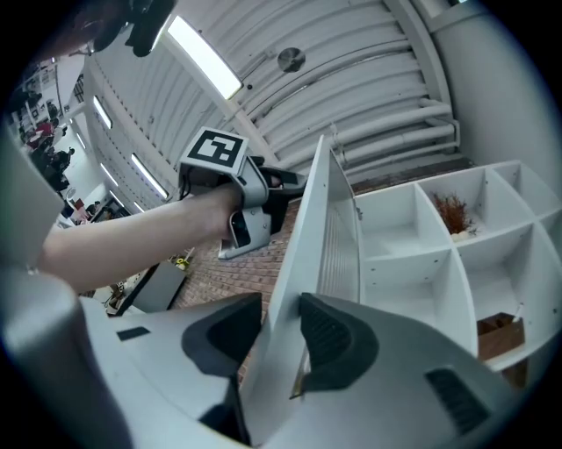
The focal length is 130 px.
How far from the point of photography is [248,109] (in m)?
1.171

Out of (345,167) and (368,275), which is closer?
(368,275)

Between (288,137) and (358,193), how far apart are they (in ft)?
3.146

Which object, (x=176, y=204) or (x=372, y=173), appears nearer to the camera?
(x=176, y=204)

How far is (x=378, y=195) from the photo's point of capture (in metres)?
0.486

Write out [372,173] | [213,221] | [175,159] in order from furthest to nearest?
[175,159], [372,173], [213,221]

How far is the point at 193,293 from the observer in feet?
4.479

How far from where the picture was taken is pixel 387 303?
1.258 ft

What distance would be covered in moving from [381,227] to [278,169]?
26.18 inches

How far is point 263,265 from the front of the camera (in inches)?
41.05

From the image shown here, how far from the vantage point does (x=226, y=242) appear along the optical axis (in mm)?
167

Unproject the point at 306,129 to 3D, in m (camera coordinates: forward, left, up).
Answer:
(1.193, -0.256, 1.007)

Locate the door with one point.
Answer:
(316, 237)

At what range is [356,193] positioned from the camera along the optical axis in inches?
39.95

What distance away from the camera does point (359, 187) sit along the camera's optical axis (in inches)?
41.02

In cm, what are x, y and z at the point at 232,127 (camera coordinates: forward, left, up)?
(130.0, 57.7, 115.8)

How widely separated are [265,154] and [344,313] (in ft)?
5.175

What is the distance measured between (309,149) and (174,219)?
3.787ft
